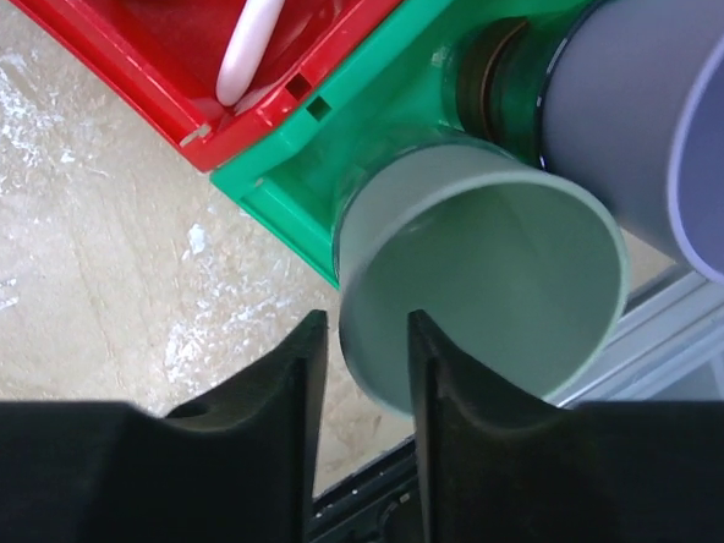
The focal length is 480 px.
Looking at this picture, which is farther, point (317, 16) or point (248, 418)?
point (317, 16)

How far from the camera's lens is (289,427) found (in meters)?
0.078

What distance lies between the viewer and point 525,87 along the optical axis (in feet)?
0.523

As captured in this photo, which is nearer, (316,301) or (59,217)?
(59,217)

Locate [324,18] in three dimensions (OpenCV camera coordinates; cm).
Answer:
(-1.4, -9.3, 17.5)

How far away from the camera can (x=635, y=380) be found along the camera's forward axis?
368 millimetres

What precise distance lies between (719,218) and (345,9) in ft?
0.449

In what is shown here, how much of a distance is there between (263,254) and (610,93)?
19.3 centimetres

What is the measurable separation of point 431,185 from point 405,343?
6.9 centimetres

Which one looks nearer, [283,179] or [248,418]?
[248,418]

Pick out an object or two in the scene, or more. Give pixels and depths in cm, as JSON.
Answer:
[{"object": "pale green cup", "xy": [486, 275], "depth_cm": 19.3}]

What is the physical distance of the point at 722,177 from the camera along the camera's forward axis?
0.154 m

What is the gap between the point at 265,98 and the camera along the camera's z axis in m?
0.164

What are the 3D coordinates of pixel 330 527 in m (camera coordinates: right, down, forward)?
(-0.024, 0.194, 0.362)

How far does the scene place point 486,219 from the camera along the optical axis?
7.99 inches

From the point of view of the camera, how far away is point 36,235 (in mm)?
239

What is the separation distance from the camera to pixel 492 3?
0.231 metres

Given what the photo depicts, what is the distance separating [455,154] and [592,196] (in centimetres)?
4.1
